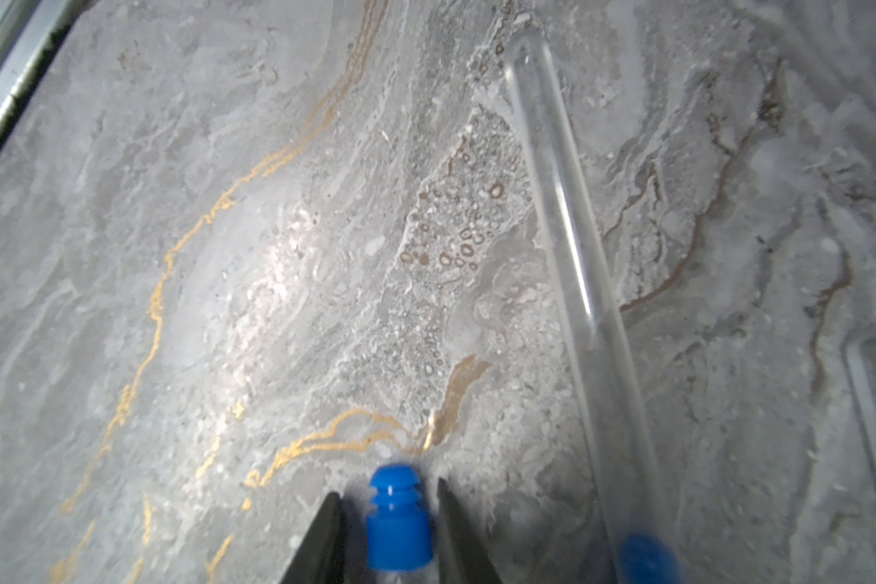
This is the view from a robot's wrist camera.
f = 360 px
Input: In the horizontal range covered by the bright blue stopper and the capped tube, is the bright blue stopper at the left or right end?
a: right b: left
Output: b: left
Input: If the bright blue stopper is tapped gently on its left side as the camera sees it, so it shifts a bit, are the capped tube and the bright blue stopper closer together or further apart afterwards?
a: closer together b: further apart
Output: a: closer together
